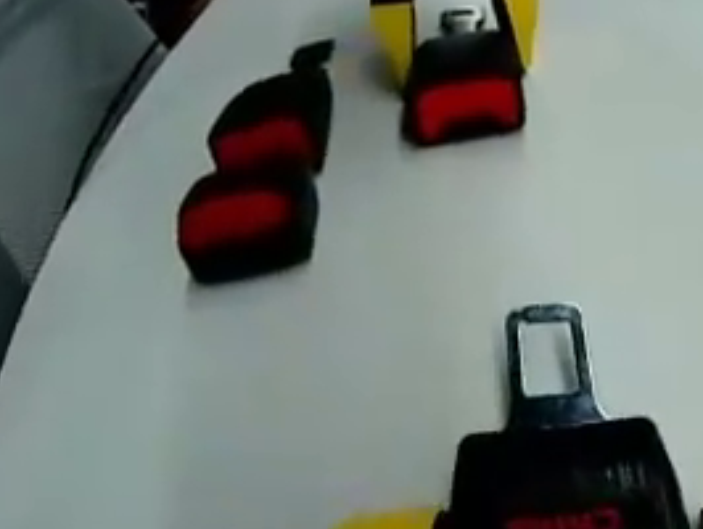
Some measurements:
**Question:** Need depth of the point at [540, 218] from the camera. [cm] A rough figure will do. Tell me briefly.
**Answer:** The point at [540, 218] sits 19 cm from the camera.

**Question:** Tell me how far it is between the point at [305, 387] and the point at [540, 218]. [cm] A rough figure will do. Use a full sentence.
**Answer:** Measured point to point, the point at [305, 387] and the point at [540, 218] are 10 cm apart.

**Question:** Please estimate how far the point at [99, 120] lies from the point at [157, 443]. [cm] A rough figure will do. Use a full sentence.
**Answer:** The actual distance between the point at [99, 120] and the point at [157, 443] is close to 29 cm.

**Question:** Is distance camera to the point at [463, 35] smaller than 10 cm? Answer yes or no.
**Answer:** no

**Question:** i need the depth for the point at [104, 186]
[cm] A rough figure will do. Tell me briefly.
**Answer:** The point at [104, 186] is at a depth of 32 cm.

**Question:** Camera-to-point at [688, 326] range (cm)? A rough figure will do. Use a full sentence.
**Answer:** The range from the camera to the point at [688, 326] is 14 cm.

